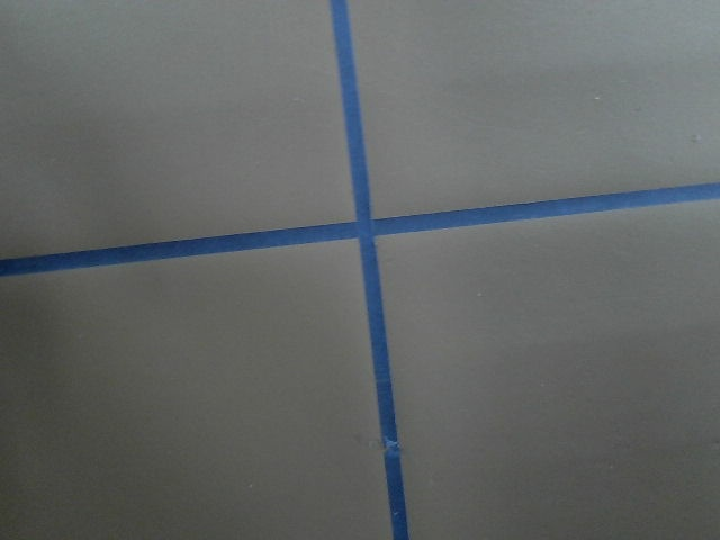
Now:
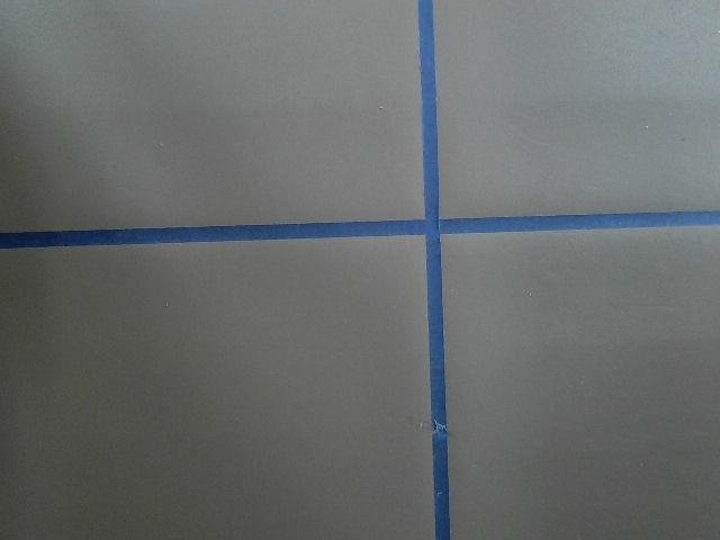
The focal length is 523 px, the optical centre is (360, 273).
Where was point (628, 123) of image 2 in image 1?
[575, 95]
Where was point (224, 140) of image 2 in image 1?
[124, 149]
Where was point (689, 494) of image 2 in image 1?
[664, 493]
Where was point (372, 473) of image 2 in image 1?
[321, 498]
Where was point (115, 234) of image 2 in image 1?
[14, 265]
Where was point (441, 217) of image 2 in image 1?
[374, 217]
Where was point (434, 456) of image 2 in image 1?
[387, 475]
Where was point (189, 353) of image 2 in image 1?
[110, 388]
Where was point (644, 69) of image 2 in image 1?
[590, 32]
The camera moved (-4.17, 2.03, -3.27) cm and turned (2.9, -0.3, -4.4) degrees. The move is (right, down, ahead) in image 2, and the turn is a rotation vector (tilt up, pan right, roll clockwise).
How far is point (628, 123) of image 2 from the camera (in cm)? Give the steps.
In image 1: (575, 95)
Lens distortion: small
Without the rotation = (575, 95) rotated by (-2.9, 0.3, 4.4) degrees = (587, 140)
Disparity in x = 587 - 628 = -41 px
Pixels from centre = 587 - 360 = 227 px
Depth = (focal length × move right - pixels from centre × move ahead) / disparity = (523 × (-4.17) - 227 × (-3.27)) / (-41) = (-2180.91 - (-742.29)) / (-41) = -1438.62 / (-41) = 35.1 cm
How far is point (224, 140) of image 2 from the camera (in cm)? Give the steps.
In image 1: (124, 149)
Lens distortion: small
Without the rotation = (124, 149) rotated by (-2.9, 0.3, 4.4) degrees = (139, 160)
Disparity in x = 139 - 224 = -85 px
Pixels from centre = 139 - 360 = -221 px
Depth = (focal length × move right - pixels from centre × move ahead) / disparity = (523 × (-4.17) - (-221) × (-3.27)) / (-85) = (-2180.91 - 722.67) / (-85) = -2903.58 / (-85) = 34.2 cm
